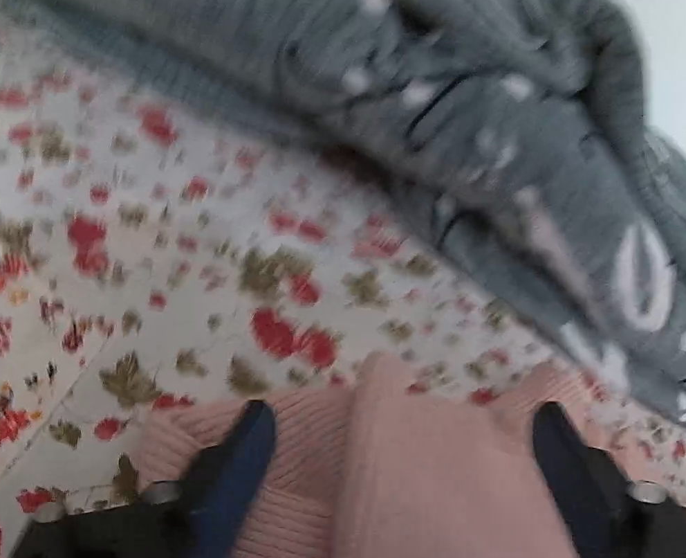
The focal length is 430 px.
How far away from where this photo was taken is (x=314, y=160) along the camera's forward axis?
0.973ft

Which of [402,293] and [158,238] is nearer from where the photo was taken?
[158,238]

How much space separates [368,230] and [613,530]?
0.227m

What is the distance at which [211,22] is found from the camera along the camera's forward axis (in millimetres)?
209

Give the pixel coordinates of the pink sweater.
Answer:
[453, 543]

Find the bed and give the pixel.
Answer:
(66,259)

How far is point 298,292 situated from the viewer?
203 mm

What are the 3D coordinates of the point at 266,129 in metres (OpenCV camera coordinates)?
(-0.054, -0.102, 0.276)

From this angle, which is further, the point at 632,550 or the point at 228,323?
the point at 228,323

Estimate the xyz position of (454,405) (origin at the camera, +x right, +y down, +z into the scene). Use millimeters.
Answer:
(50, 57, 181)

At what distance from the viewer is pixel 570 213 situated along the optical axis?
0.237m

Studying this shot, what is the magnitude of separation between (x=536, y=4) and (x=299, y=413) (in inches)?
12.56

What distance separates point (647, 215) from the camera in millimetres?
262

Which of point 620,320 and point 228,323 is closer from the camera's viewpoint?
point 228,323

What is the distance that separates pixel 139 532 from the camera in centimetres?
6.2

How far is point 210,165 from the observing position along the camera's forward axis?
0.765 feet

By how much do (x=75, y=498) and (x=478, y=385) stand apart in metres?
0.198

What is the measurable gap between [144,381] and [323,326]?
0.090m

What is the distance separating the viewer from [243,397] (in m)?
0.146
